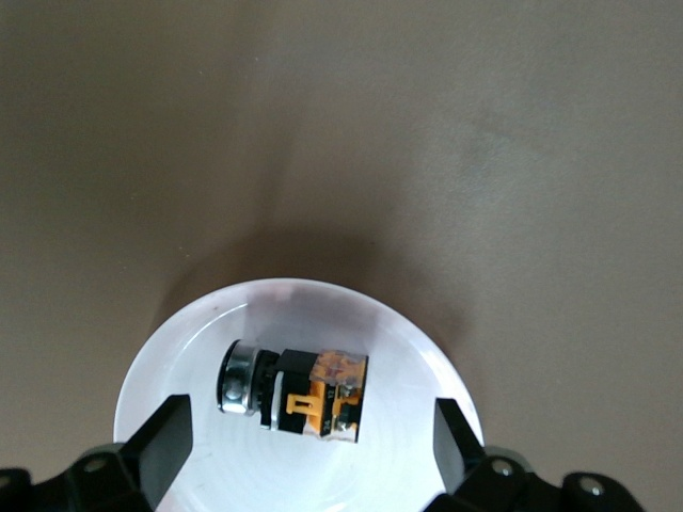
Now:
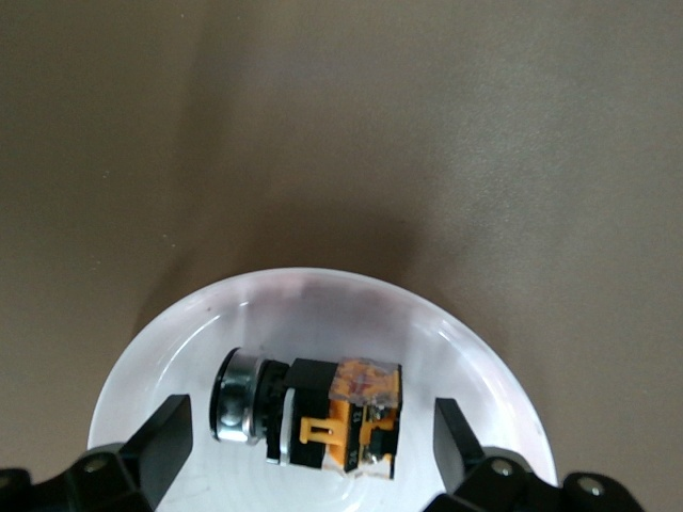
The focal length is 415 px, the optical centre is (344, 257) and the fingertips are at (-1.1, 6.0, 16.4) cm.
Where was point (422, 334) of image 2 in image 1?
[385, 332]
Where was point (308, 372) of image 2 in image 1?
[294, 360]
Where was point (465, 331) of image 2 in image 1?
[418, 331]
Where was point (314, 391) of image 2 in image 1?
[298, 374]
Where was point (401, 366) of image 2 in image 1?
[368, 357]
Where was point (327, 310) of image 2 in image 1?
[310, 312]
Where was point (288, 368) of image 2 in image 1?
[278, 356]
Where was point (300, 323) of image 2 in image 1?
[289, 321]
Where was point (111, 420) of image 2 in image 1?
[134, 397]
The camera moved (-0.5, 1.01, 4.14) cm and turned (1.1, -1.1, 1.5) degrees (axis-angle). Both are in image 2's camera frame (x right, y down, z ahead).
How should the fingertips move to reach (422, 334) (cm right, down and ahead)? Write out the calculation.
In image 1: (385, 332)
Lens distortion: small
With the camera's turn undone = (385, 332) rotated by (-1.1, 1.1, -1.5) degrees = (395, 339)
Parallax in x = 395 − 422 = -27 px
Pixels from centre = 395 − 344 = 51 px
Depth = (focal length × move right − pixels from centre × move ahead) ÷ parallax = (415 × (-0.5) − 51 × 4.14) ÷ (-27) = (-207.5 − 211.14) ÷ (-27) = -418.64 ÷ (-27) = 15.5 cm
Right of the camera = (x − centre x) × depth ÷ focal length = (422 − 344) × 15.5 ÷ 415 = 2.9 cm
Down from the camera = (y − centre y) × depth ÷ focal length = (334 − 257) × 15.5 ÷ 415 = 2.9 cm
Offset = (right, down, depth) − fingertips = (2.9, 2.9, 15.5) − (-1.1, 6.0, 16.4) = (4.0, -3.1, -0.9) cm
Between the fingers? no
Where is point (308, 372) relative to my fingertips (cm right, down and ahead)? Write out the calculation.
In image 1: (294, 360)
Lens distortion: small
With the camera's turn undone = (294, 360) rotated by (-1.1, 1.1, -1.5) degrees = (305, 369)
Parallax in x = 305 − 308 = -3 px, too small to triangulate
Estimated depth ≈ 14.9 cm
Right of the camera = (x − centre x) × depth ÷ focal length = (308 − 344) × 14.9 ÷ 415 = -1.3 cm
Down from the camera = (y − centre y) × depth ÷ focal length = (372 − 257) × 14.9 ÷ 415 = 4.1 cm
Offset = (right, down, depth) − fingertips = (-1.3, 4.1, 14.9) − (-1.1, 6.0, 16.4) = (-0.2, -1.9, -1.5) cm
Between the fingers? no
